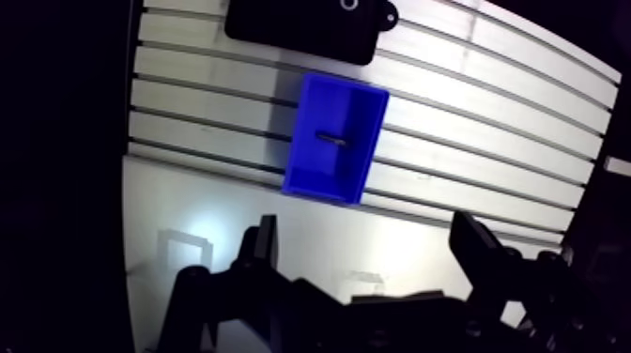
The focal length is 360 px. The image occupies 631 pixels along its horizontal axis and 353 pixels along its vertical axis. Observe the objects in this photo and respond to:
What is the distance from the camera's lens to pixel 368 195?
53.6 cm

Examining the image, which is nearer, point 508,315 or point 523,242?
point 523,242

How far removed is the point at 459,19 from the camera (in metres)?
0.432

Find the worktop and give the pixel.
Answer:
[487,150]

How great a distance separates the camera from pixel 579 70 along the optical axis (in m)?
0.440

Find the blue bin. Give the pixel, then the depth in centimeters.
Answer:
(324, 183), 51.0 centimeters

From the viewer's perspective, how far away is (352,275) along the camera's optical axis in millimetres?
576

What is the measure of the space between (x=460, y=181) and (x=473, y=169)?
29mm

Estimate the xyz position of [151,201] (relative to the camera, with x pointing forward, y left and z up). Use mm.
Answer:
(542, 240, -34)

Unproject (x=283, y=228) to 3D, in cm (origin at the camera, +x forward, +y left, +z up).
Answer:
(54.9, 2.9, -7.4)

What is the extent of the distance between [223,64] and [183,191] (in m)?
0.202

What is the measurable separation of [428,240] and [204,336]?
516 millimetres

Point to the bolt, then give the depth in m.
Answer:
[333, 141], 0.496 m

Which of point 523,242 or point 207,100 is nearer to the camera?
point 207,100

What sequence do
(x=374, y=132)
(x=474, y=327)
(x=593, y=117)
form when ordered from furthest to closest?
(x=593, y=117)
(x=374, y=132)
(x=474, y=327)

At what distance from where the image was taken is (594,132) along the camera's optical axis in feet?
1.577

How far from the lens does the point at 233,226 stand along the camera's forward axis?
552 millimetres

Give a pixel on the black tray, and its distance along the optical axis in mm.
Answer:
(290,29), 448 mm

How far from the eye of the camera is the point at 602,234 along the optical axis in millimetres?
1569

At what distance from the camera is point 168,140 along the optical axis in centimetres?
51.5

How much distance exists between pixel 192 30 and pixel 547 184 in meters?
0.617
